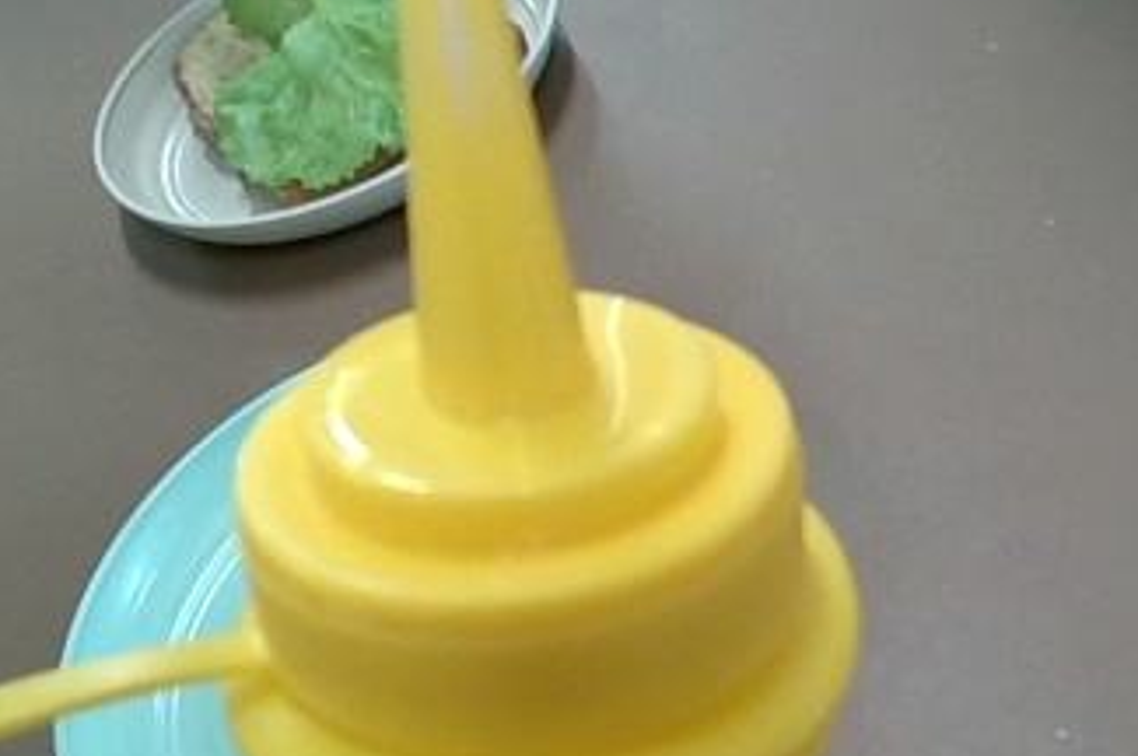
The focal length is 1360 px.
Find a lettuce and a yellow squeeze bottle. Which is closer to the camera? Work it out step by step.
Lettuce: at (316, 110), depth ~ 49.9 cm
Yellow squeeze bottle: at (558, 607), depth ~ 8.1 cm
Compare the depths: 8.1 < 49.9
Closer: yellow squeeze bottle
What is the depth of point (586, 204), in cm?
48.9
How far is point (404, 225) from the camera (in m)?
0.508
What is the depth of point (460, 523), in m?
0.081
